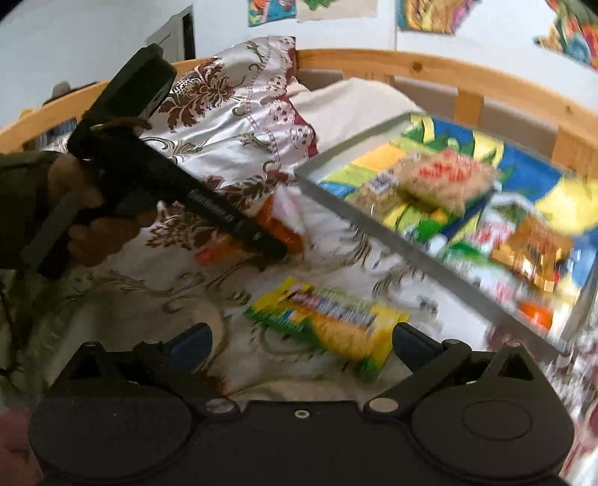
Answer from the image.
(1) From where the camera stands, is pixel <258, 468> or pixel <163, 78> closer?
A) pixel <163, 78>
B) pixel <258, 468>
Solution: B) pixel <258, 468>
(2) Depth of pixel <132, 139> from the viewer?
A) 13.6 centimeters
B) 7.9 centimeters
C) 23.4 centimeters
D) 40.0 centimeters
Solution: A) 13.6 centimeters
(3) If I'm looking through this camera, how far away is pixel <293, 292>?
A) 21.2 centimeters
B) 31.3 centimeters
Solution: A) 21.2 centimeters
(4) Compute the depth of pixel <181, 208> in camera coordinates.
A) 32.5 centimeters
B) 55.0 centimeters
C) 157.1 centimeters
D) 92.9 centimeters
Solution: A) 32.5 centimeters
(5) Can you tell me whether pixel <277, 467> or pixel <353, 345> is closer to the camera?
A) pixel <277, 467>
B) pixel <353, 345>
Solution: A) pixel <277, 467>
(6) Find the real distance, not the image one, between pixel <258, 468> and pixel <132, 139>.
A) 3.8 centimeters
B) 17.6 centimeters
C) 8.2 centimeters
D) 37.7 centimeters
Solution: B) 17.6 centimeters
